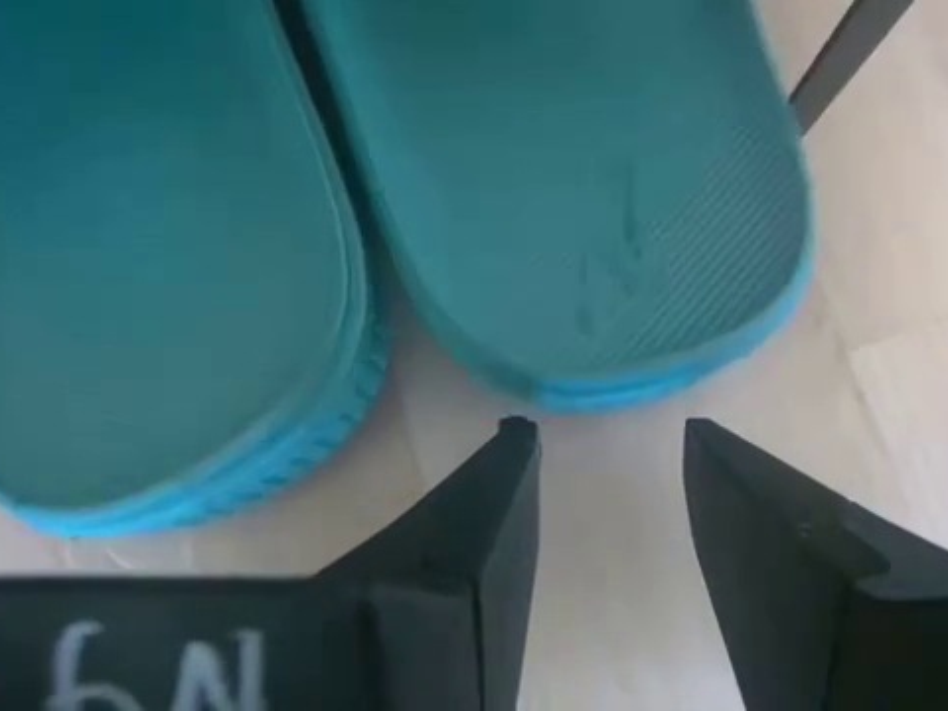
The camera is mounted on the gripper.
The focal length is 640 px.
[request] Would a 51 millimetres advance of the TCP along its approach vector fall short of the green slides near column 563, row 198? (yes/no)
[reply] No.
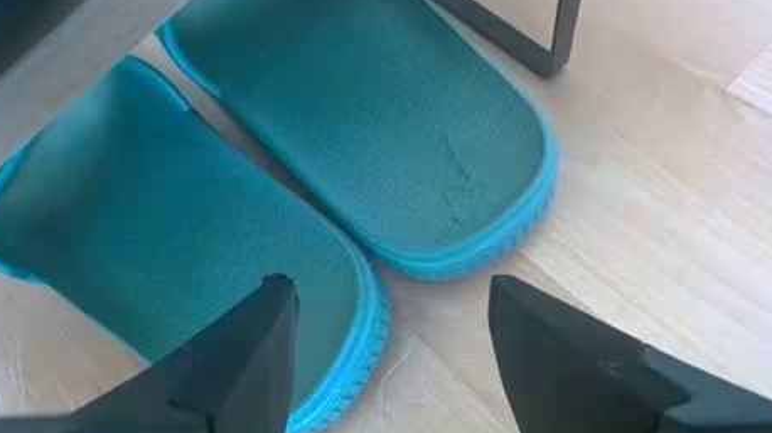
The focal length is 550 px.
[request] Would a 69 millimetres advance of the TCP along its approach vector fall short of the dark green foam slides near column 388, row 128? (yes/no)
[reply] Yes.
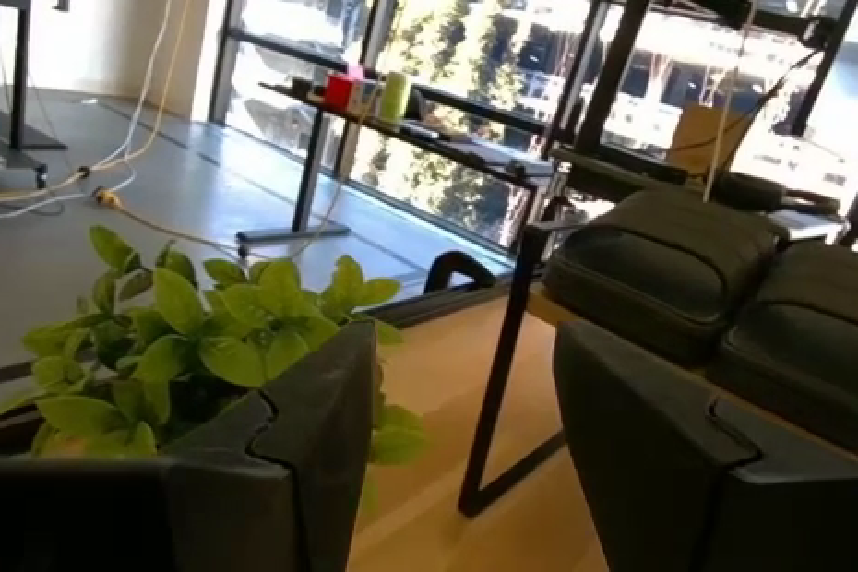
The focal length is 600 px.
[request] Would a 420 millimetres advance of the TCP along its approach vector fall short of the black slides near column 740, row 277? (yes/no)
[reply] No.
